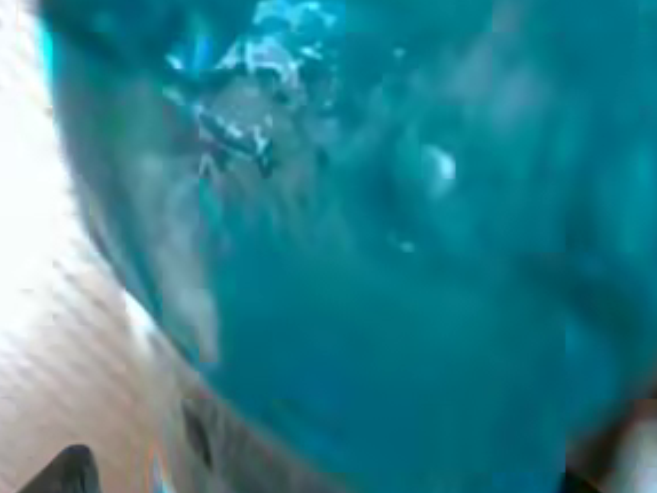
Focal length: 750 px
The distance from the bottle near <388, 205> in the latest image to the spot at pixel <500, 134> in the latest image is 1.7 cm.
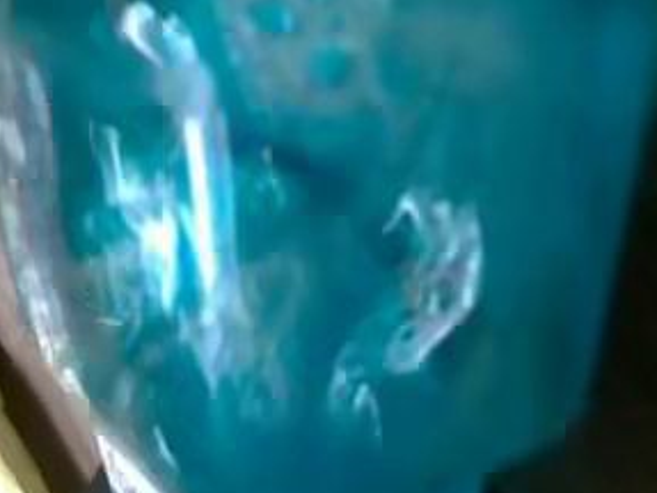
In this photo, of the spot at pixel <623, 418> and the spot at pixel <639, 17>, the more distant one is the spot at pixel <623, 418>.
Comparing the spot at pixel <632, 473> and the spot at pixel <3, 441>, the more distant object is the spot at pixel <3, 441>.
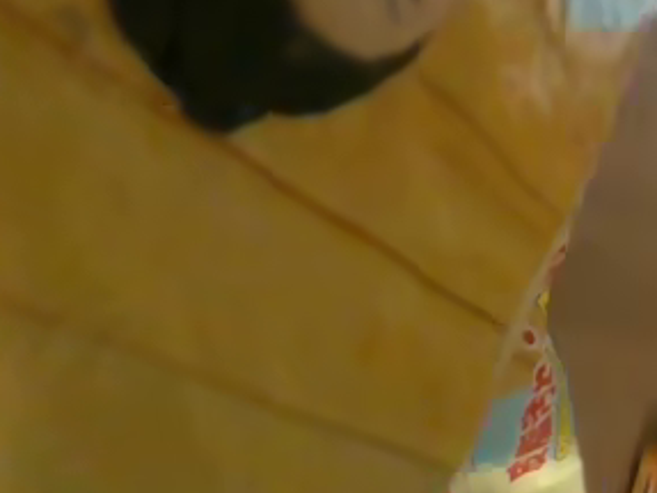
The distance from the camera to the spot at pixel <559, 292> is 33.9 cm.
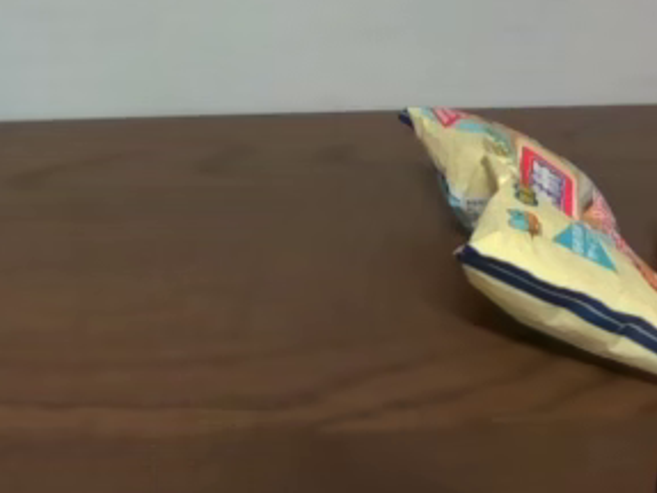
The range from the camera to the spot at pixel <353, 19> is 58.0 cm.
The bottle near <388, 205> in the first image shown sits 9.4 cm from the camera.
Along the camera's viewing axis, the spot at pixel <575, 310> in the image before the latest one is 33.9 cm out.
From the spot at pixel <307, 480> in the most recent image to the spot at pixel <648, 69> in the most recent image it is 50.3 cm.
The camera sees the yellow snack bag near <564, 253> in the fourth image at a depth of 33.1 cm.
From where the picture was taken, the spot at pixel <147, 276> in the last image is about 41.1 cm away.
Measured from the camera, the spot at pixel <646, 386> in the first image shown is 13.2 cm away.
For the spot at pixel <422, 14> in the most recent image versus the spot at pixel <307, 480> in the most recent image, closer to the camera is the spot at pixel <307, 480> in the most recent image.
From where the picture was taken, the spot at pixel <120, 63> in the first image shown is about 9.6 cm away.
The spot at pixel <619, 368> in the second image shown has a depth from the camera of 9.4 cm.
